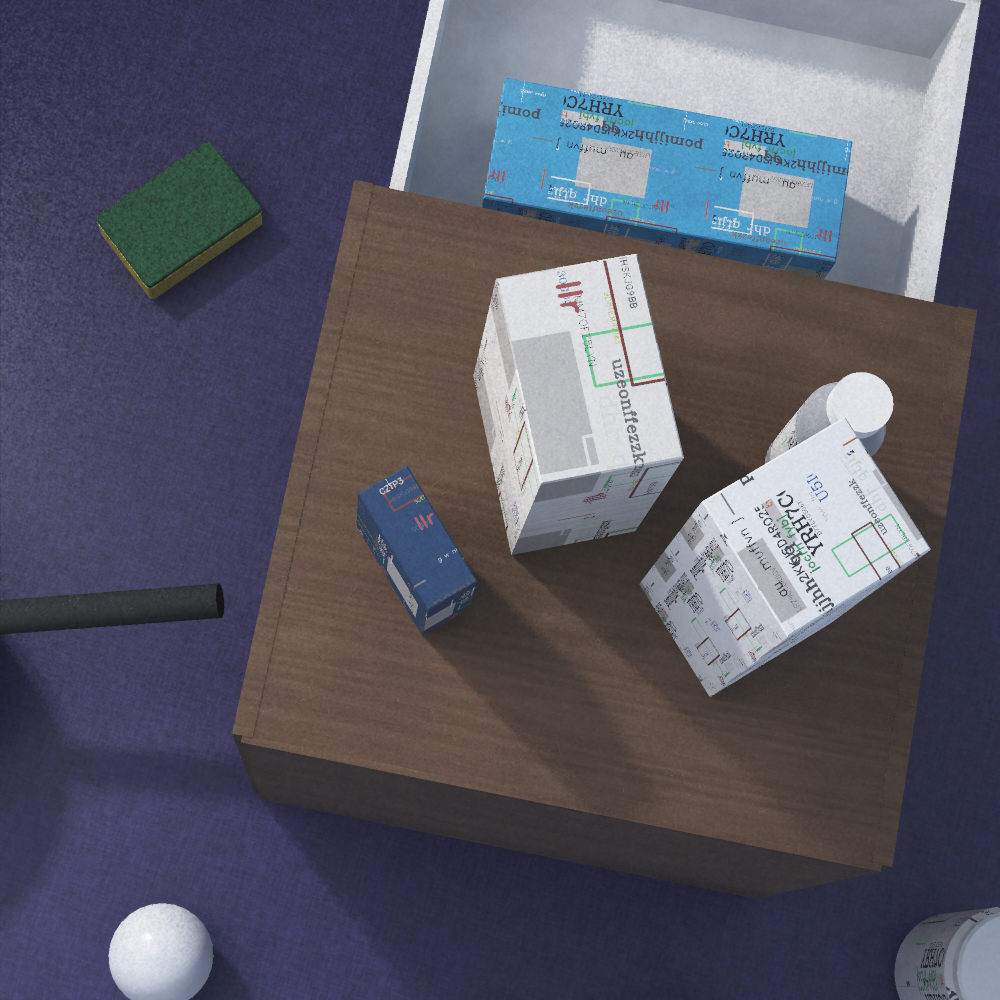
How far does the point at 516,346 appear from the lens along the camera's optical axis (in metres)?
1.049

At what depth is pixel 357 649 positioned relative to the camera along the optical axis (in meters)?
1.188

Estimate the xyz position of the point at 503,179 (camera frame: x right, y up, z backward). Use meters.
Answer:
(0.002, 0.183, -1.291)

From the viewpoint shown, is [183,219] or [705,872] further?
[183,219]

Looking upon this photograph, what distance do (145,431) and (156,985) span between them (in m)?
0.381

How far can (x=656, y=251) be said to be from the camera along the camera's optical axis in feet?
4.091

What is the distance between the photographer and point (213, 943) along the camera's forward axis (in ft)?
4.918

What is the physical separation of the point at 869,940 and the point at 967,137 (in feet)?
1.922

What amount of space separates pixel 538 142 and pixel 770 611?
1.331 feet

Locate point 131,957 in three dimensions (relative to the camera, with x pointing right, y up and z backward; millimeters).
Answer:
(-233, -289, -1433)

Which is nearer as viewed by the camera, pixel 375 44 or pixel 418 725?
pixel 418 725

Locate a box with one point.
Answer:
(575, 403)

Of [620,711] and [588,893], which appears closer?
[620,711]

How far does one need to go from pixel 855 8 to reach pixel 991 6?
365 millimetres

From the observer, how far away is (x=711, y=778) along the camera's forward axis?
118.7cm

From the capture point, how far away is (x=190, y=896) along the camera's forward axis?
1504mm

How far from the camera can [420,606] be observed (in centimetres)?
113.3

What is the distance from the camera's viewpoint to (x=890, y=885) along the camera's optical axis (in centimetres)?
154.0
